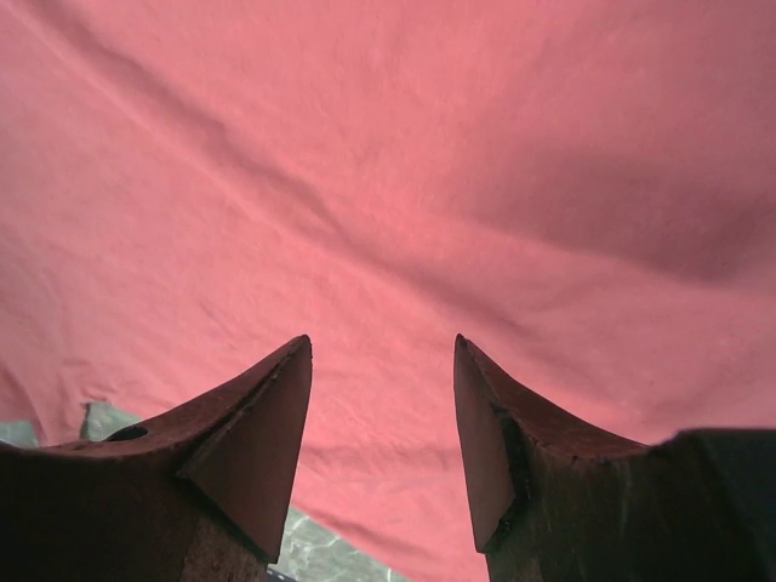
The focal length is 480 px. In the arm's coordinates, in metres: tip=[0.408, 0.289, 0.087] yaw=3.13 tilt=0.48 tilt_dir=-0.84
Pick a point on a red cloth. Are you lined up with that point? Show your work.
Red cloth: at (381, 178)
Where the gripper would land: (441, 255)
Error right in the picture ≈ -0.026 m
Error up in the picture ≈ 0.032 m
Picture right, in the arm's axes = (cos(yaw), sin(yaw)) = (cos(3.13), sin(3.13)) = (-1.000, 0.012)
Picture up, in the arm's axes = (-sin(yaw), cos(yaw)) = (-0.012, -1.000)
Move = error right · picture right + error up · picture up = -0.026 · (-1.000, 0.012) + 0.032 · (-0.012, -1.000) = (0.026, -0.032) m
New position = tip + move = (0.408, 0.289) + (0.026, -0.032) = (0.434, 0.257) m
Length of the move = √(0.026² + (-0.032)²) = 0.041 m
Lined up (within 0.02 m)? 0.041 ≥ 0.02, so no
